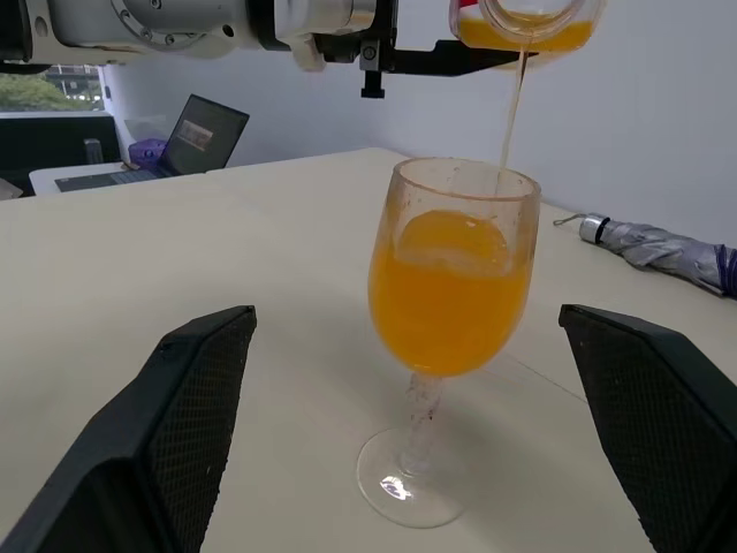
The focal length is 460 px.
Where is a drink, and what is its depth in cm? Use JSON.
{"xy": [449, 287], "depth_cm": 18.8}
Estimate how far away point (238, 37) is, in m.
0.244
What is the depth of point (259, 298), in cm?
42.3
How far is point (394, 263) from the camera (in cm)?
19.7
